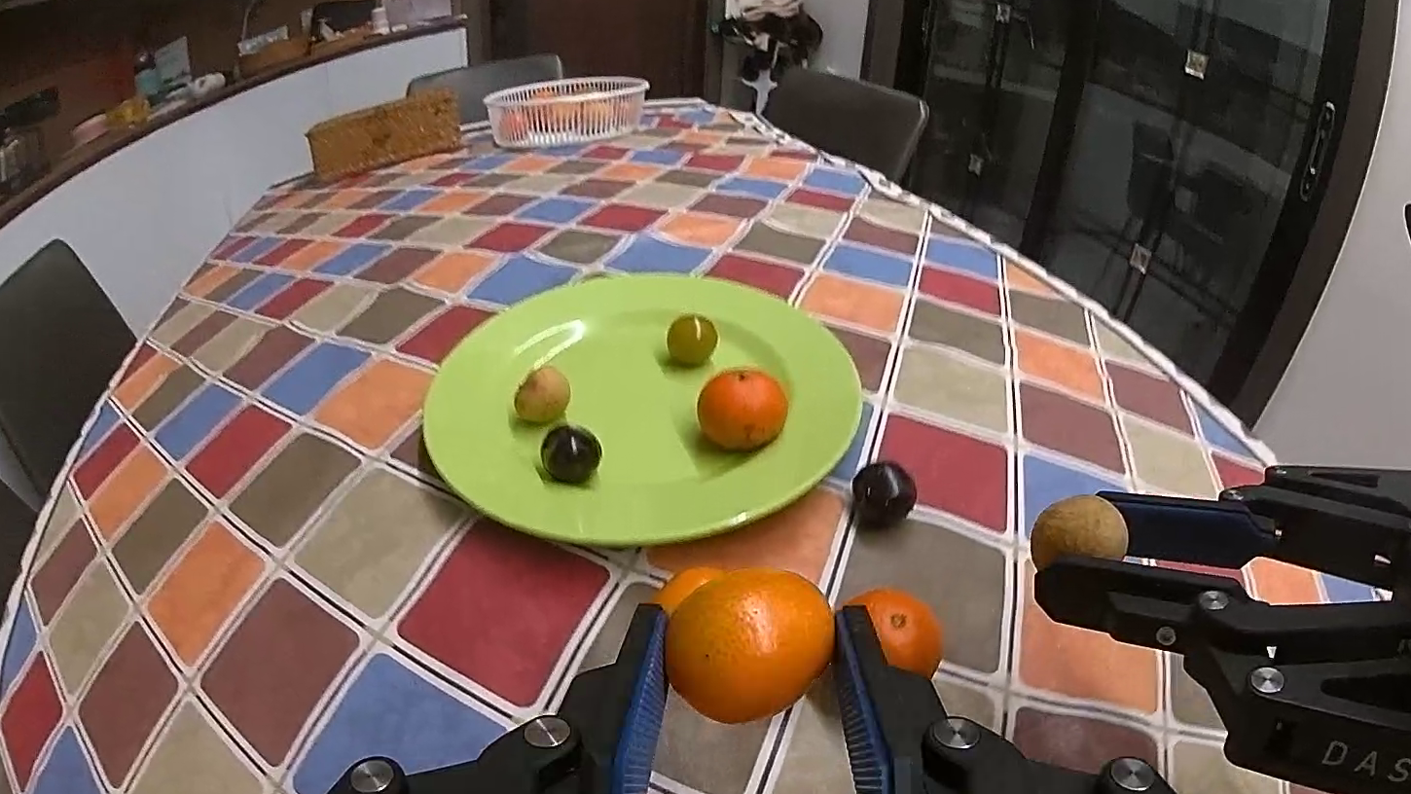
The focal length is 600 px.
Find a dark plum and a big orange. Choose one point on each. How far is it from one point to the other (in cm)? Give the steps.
Dark plum: pixel (884, 490), depth: about 24.5 cm
Big orange: pixel (748, 640), depth: about 10.3 cm
Gap in the image plane: about 6.0 cm
Depth gap = 24.5 - 10.3 = 14.2 cm
Total distance = sqrt(gap in the image plane^2 + depth gap^2) = sqrt(6.0^2 + 14.2^2) = 15.4 cm
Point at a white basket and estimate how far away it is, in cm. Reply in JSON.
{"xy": [581, 109], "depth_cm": 74.0}
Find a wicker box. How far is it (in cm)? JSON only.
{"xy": [414, 126], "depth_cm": 70.8}
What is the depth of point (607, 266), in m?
0.426
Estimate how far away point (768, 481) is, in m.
0.246
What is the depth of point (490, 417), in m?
0.273
